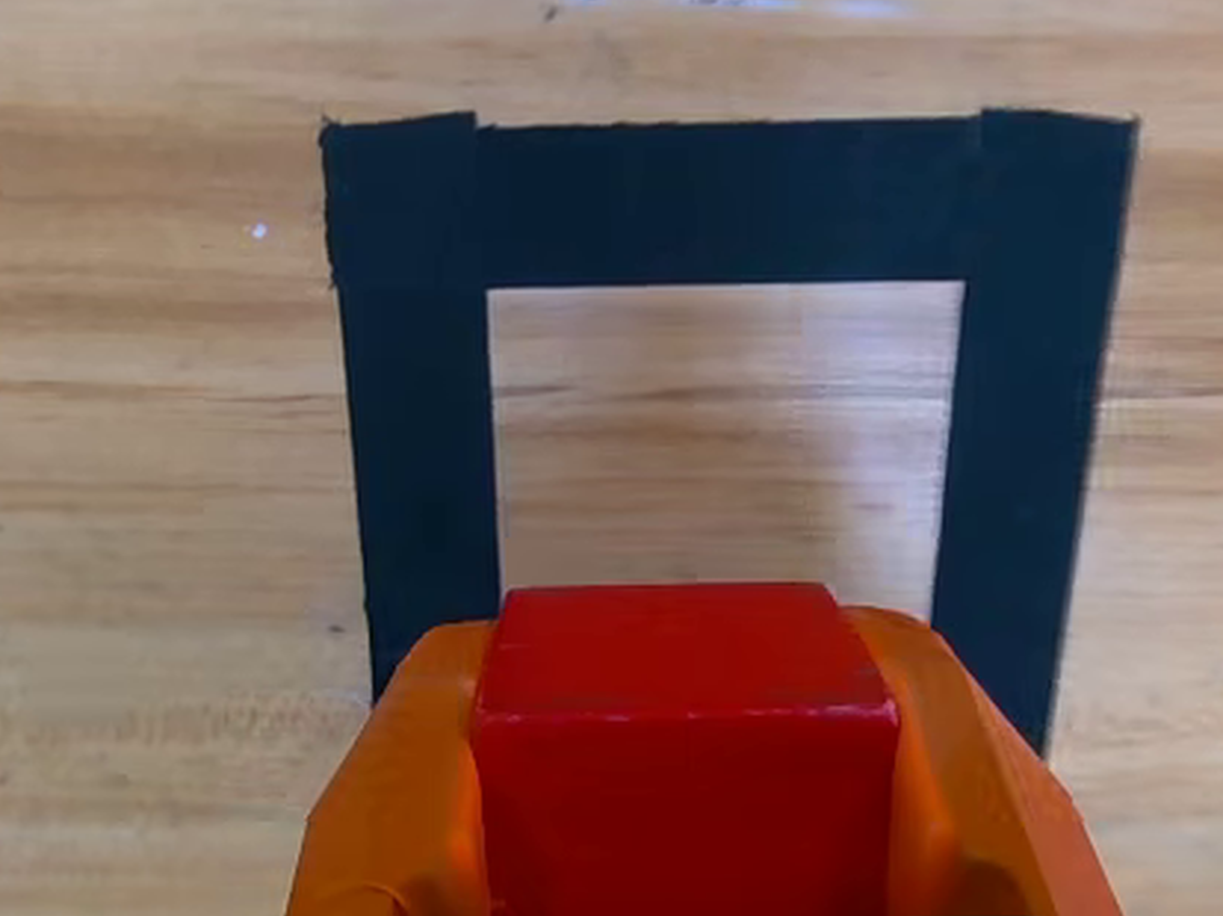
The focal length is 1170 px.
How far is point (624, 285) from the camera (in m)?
0.153
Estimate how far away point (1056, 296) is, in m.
0.151
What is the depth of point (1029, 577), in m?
0.165
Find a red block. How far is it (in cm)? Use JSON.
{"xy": [680, 740], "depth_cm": 10.8}
